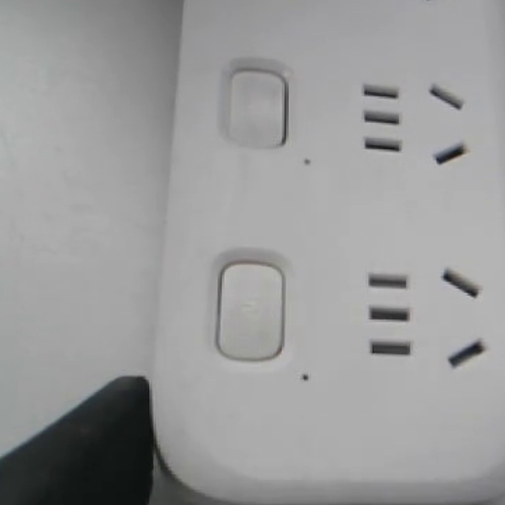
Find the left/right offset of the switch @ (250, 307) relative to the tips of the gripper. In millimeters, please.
Looks like 17 mm left.
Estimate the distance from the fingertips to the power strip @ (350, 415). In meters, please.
I estimate 0.019 m.
